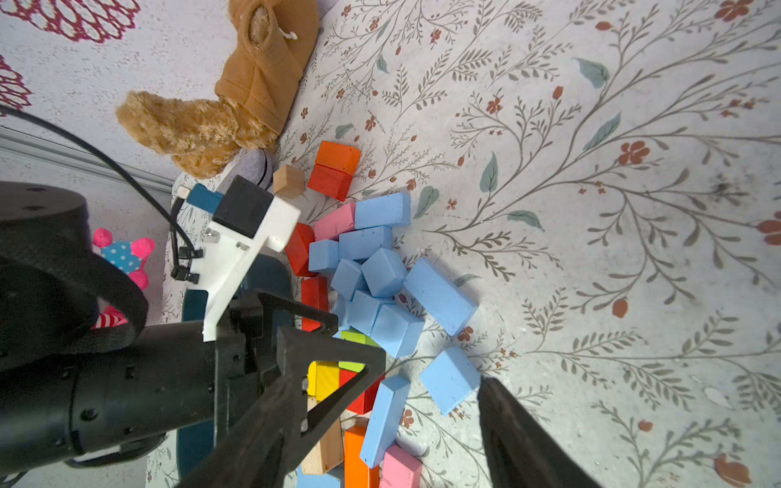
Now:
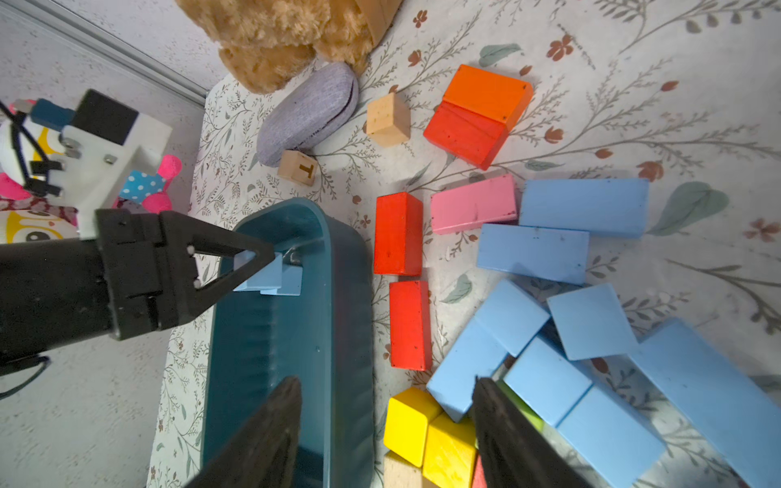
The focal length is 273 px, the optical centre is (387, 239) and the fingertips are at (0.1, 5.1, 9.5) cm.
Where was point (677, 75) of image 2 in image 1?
[416, 132]
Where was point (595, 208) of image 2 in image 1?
[384, 212]
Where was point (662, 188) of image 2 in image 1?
[416, 192]
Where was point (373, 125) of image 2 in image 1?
[276, 186]
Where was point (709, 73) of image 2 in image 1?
[426, 129]
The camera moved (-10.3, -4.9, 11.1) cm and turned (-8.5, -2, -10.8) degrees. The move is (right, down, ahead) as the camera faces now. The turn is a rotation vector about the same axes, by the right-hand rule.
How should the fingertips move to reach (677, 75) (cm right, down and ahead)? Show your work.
In image 1: (416, 132)
Lens distortion: small
With the camera's turn undone = (416, 132) rotated by (8.5, 2, 10.8) degrees = (453, 91)
Disparity in x = 453 − 677 = -224 px
Pixels from centre = 453 − 387 = 66 px
Depth = (focal length × move right − pixels from centre × move ahead) ÷ disparity = (273 × (-10.3) − 66 × 11.1) ÷ (-224) = (-2811.9 − 732.6) ÷ (-224) = -3544.5 ÷ (-224) = 15.8 cm
Right of the camera ≈ 16.9 cm
Down from the camera ≈ -8.9 cm
From the fingertips = (right, down, depth) − fingertips = (16.9, -8.9, 15.8) − (0.1, 5.1, 9.5) = (16.8, -14.0, 6.3) cm
Between the fingers? no
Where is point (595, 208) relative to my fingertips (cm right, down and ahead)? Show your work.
In image 1: (384, 212)
Lens distortion: small
With the camera's turn undone = (384, 212) rotated by (8.5, 2, 10.8) degrees = (403, 171)
Disparity in x = 403 − 595 = -192 px
Pixels from centre = 403 − 387 = 16 px
Depth = (focal length × move right − pixels from centre × move ahead) ÷ disparity = (273 × (-10.3) − 16 × 11.1) ÷ (-192) = (-2811.9 − 177.6) ÷ (-192) = -2989.5 ÷ (-192) = 15.6 cm
Right of the camera ≈ 11.9 cm
Down from the camera ≈ -1.6 cm
From the fingertips = (right, down, depth) − fingertips = (11.9, -1.6, 15.6) − (0.1, 5.1, 9.5) = (11.8, -6.7, 6.1) cm
Between the fingers? no
